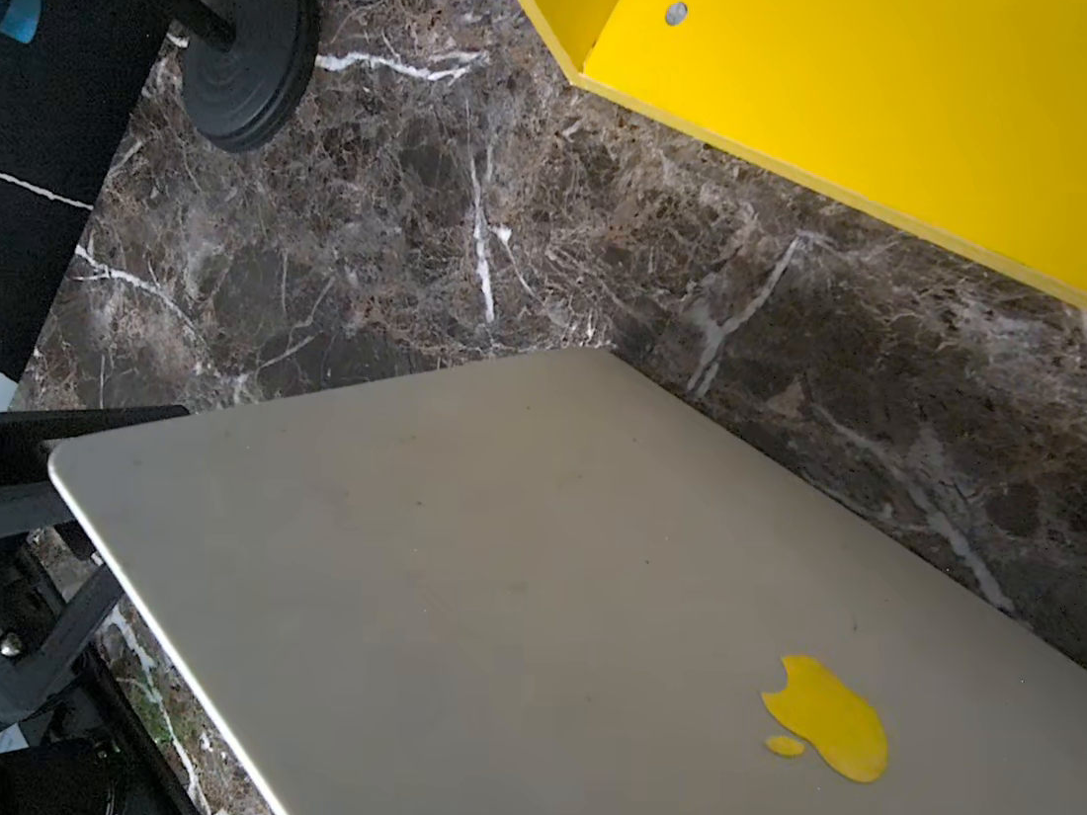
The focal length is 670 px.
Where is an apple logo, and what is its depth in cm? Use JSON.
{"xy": [832, 719], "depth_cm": 14.4}
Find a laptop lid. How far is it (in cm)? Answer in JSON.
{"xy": [528, 605], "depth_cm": 14.1}
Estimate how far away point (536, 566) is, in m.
0.152
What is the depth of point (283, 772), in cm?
9.7
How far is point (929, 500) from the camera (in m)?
0.242
